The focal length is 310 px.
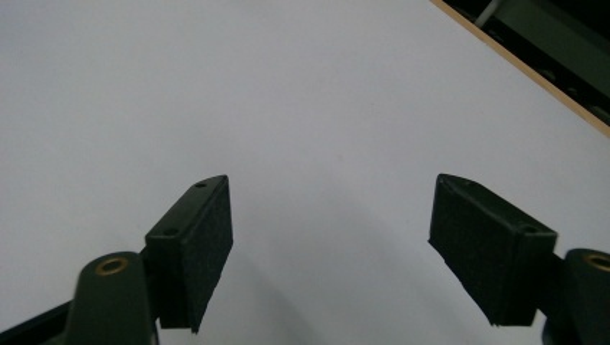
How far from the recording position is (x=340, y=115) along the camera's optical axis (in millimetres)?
225

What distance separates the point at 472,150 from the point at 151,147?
0.757 feet

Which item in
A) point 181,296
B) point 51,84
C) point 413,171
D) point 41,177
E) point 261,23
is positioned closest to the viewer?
point 181,296

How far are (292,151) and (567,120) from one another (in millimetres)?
300

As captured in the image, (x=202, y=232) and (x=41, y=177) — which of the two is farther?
(x=41, y=177)

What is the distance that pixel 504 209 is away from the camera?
0.077 m

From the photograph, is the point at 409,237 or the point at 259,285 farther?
the point at 409,237

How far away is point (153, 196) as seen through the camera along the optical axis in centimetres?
15.8

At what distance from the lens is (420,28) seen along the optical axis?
322mm

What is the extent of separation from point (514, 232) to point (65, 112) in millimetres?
206

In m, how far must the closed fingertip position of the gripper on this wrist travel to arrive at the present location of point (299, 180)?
0.077

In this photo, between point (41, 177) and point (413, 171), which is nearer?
point (41, 177)

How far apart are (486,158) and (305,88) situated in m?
0.154

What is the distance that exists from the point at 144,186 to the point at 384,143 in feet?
0.511

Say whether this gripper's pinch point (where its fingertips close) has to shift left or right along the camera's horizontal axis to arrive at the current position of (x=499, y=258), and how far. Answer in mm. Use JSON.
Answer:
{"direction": "right", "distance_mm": 37}

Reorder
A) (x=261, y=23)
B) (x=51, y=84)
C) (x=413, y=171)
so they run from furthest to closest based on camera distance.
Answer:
(x=261, y=23) > (x=413, y=171) > (x=51, y=84)

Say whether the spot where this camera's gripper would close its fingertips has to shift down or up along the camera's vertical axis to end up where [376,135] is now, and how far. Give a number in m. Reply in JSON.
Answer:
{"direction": "up", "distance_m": 0.033}

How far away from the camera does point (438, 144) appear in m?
0.239

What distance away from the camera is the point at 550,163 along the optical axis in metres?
0.268

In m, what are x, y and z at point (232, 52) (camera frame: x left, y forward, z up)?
(0.052, 0.225, 0.086)

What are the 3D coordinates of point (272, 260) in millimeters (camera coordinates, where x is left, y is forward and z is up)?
(16, 159, -45)

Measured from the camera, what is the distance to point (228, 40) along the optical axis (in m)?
0.230

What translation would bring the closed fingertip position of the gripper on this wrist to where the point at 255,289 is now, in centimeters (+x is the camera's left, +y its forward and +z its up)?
(3.2, 3.8, -5.0)

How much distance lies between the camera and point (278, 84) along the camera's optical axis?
22.3cm

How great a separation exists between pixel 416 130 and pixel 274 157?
11.8 centimetres

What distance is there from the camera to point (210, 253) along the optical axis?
8.2cm

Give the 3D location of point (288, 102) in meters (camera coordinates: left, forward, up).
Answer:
(0.011, 0.217, 0.048)
